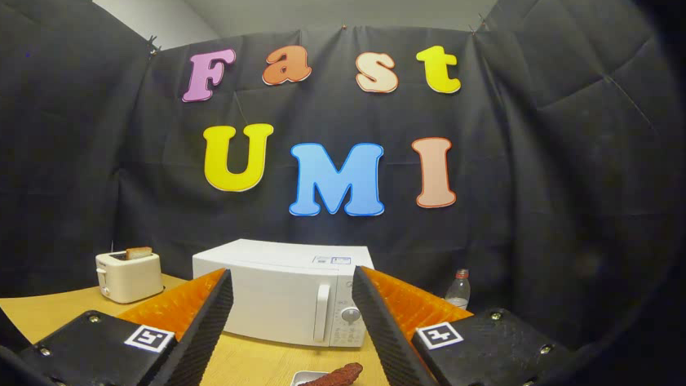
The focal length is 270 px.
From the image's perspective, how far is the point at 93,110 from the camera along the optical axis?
743mm

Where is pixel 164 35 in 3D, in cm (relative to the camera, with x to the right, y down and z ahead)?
(-145.1, -150.1, 148.1)

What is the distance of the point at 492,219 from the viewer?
921 mm

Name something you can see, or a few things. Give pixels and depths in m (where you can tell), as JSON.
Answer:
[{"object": "clear bottle", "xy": [459, 290]}, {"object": "desk", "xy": [241, 384]}, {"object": "cream toaster", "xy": [130, 276], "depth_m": 0.562}, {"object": "white microwave", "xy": [281, 298], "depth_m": 0.504}]

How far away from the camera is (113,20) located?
68.1cm

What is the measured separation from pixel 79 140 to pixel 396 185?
4.421 ft

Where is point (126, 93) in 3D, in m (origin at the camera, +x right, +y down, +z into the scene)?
(-1.065, -0.552, 0.919)

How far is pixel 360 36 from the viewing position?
106.7 centimetres

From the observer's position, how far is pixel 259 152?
100.5 centimetres

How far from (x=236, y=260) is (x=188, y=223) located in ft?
1.96

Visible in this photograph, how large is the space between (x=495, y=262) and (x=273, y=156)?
1.01m

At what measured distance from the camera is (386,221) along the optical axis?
966 millimetres

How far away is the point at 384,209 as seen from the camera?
0.97 metres

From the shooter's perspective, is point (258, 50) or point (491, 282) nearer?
point (491, 282)

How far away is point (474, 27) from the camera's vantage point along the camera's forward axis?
45.25 inches

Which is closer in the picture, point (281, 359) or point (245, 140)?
point (281, 359)

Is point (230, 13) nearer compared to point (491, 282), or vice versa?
point (491, 282)

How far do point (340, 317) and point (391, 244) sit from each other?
1.629 ft
